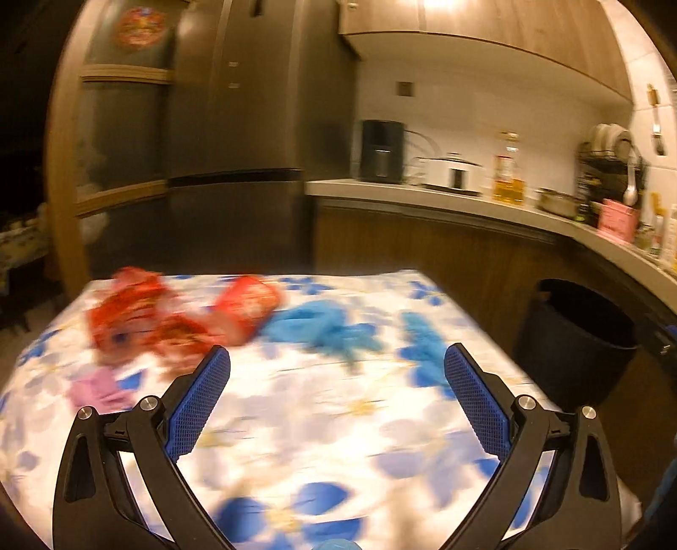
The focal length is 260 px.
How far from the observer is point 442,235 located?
2.691 ft

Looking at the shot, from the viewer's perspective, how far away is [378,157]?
1.035 metres

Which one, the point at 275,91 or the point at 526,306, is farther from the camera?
the point at 526,306

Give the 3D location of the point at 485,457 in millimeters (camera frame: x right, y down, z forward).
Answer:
(128, 155, 158)

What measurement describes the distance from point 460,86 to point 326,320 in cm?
143.2

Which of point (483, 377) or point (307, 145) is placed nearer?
point (483, 377)

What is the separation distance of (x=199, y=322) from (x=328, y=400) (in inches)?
6.04

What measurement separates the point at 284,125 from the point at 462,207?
629mm

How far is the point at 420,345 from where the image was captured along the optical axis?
29.0 centimetres

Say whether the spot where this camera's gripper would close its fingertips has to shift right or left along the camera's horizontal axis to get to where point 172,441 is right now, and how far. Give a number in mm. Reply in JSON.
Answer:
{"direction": "left", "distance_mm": 48}

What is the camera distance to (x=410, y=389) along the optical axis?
0.237 metres

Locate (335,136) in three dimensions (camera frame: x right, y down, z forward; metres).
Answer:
(-0.005, -0.631, 1.051)

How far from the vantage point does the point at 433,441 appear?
0.181 m

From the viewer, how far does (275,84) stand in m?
0.674

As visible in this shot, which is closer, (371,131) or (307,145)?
(307,145)

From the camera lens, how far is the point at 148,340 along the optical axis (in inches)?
7.80

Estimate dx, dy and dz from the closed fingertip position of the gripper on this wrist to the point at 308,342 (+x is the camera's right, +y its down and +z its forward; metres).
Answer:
(-0.032, 0.037, 0.154)

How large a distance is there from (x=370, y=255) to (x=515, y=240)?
0.524m

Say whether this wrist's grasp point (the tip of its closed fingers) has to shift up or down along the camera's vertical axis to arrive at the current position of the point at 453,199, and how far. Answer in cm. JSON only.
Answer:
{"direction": "up", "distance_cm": 28.3}

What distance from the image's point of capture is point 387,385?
240mm

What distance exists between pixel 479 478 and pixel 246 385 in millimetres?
230

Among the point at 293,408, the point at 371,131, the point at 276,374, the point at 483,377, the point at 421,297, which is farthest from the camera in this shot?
the point at 371,131

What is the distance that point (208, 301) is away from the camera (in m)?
0.376

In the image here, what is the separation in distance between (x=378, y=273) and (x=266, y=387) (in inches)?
29.87

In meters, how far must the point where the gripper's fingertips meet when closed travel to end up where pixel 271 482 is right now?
0.124

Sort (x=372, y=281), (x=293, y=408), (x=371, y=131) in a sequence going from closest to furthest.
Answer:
1. (x=293, y=408)
2. (x=372, y=281)
3. (x=371, y=131)

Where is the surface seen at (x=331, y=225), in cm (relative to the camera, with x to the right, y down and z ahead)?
(-2.1, -18.8, 94.7)
